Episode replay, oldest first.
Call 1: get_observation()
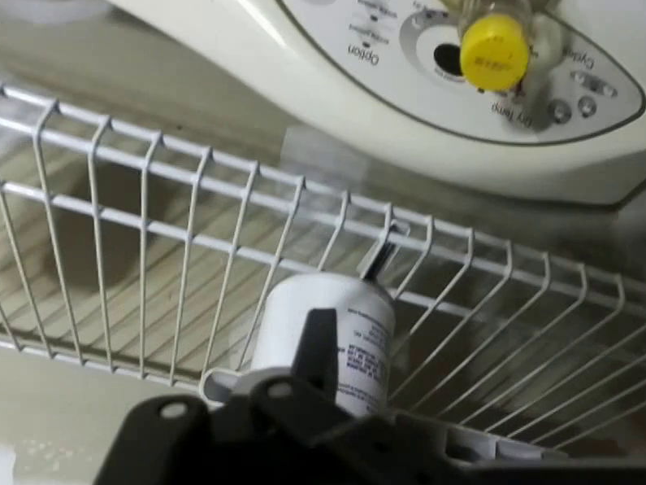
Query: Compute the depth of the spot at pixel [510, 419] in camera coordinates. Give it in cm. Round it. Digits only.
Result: 49
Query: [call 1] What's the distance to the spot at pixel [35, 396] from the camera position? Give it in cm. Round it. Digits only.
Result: 55
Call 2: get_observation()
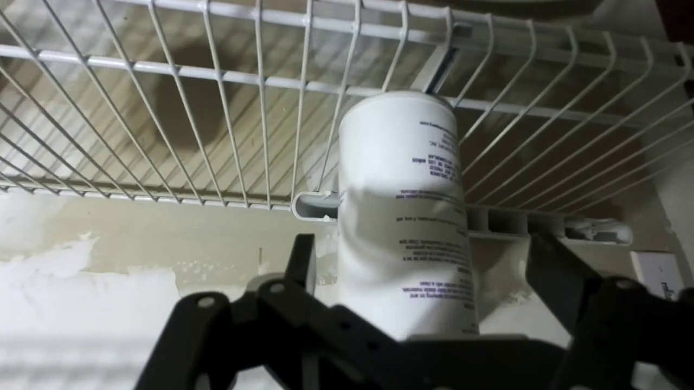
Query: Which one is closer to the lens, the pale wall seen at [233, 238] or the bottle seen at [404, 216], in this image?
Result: bottle
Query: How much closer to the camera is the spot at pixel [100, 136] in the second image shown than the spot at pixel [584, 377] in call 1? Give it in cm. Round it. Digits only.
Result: 10
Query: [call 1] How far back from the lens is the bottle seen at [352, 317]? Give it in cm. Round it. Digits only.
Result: 34
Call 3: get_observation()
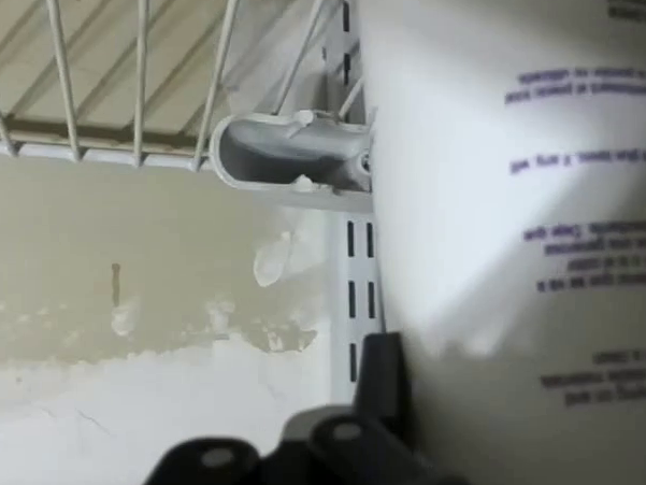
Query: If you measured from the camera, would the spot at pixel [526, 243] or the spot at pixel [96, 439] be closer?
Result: spot at pixel [526, 243]
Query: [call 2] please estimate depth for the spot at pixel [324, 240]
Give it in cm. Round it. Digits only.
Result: 49
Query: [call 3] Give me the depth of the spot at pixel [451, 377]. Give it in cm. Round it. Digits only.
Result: 13
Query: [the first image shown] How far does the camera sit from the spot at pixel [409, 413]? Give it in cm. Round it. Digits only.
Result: 51
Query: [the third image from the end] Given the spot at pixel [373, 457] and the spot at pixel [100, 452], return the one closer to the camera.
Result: spot at pixel [373, 457]
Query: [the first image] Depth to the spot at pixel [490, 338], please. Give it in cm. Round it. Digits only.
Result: 39
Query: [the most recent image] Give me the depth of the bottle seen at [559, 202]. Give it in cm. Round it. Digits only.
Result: 13
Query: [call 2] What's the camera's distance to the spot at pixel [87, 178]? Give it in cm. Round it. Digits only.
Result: 40
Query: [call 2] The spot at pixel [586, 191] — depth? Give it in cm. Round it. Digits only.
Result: 40
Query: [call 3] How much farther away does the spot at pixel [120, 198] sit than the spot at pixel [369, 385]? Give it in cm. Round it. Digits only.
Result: 26
